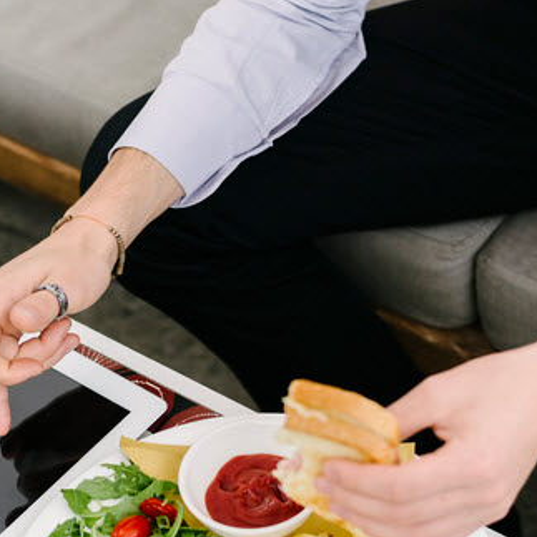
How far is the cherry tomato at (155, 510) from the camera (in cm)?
106.9
